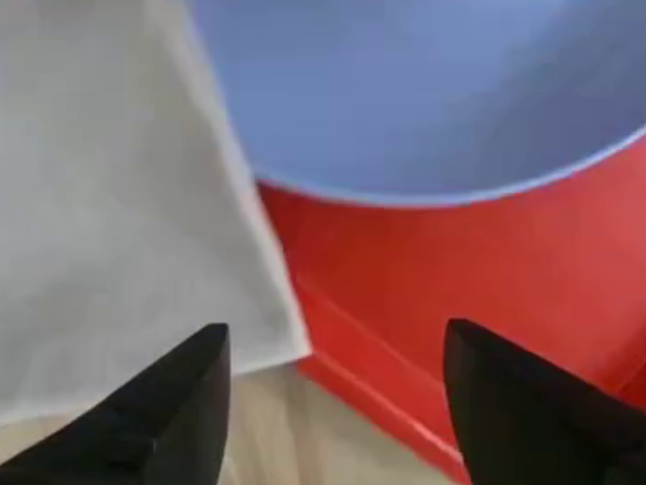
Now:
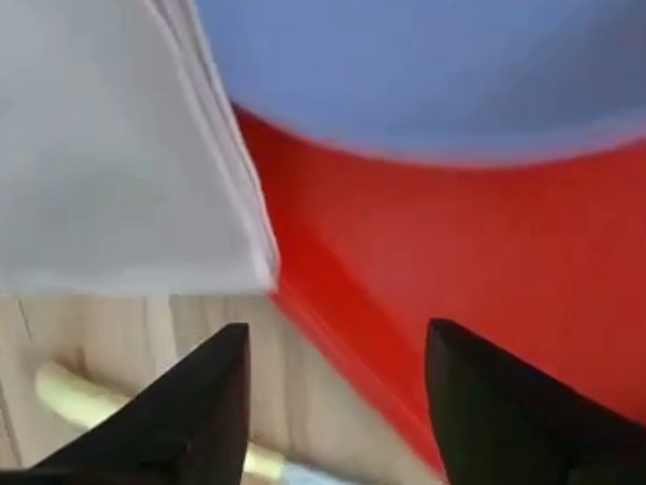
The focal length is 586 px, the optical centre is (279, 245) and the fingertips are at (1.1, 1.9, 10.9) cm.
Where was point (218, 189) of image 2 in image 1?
[253, 261]
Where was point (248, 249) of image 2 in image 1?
[287, 321]
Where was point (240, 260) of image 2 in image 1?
[279, 334]
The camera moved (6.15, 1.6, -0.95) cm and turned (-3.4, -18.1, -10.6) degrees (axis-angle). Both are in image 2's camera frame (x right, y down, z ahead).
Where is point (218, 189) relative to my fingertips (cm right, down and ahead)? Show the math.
In image 1: (253, 261)
Lens distortion: small
Without the rotation = (253, 261) rotated by (3.4, 18.1, 10.6) degrees = (442, 238)
Disparity in x = 442 - 218 = 224 px
Pixels from centre = 442 - 279 = 163 px
Depth = (focal length * move right - pixels from centre * move ahead) / disparity = (586 * 6.15 - 163 * (-0.95)) / 224 = (3603.9 - (-154.85)) / 224 = 3758.75 / 224 = 16.8 cm
Right of the camera = (x - centre x) * depth / focal length = (218 - 279) * 16.8 / 586 = -1.7 cm
Down from the camera = (y - centre y) * depth / focal length = (189 - 245) * 16.8 / 586 = -1.6 cm
From the fingertips = (right, down, depth) - fingertips = (-1.7, -1.6, 16.8) - (1.1, 1.9, 10.9) = (-2.8, -3.5, 5.9) cm
Between the fingers? no
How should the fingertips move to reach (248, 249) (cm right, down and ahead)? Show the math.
In image 1: (287, 321)
Lens distortion: small
Without the rotation = (287, 321) rotated by (3.4, 18.1, 10.6) degrees = (466, 307)
Disparity in x = 466 - 248 = 218 px
Pixels from centre = 466 - 279 = 187 px
Depth = (focal length * move right - pixels from centre * move ahead) / disparity = (586 * 6.15 - 187 * (-0.95)) / 218 = (3603.9 - (-177.65)) / 218 = 3781.55 / 218 = 17.3 cm
Right of the camera = (x - centre x) * depth / focal length = (248 - 279) * 17.3 / 586 = -0.9 cm
Down from the camera = (y - centre y) * depth / focal length = (249 - 245) * 17.3 / 586 = 0.1 cm
From the fingertips = (right, down, depth) - fingertips = (-0.9, 0.1, 17.3) - (1.1, 1.9, 10.9) = (-2.0, -1.8, 6.4) cm
Between the fingers? no
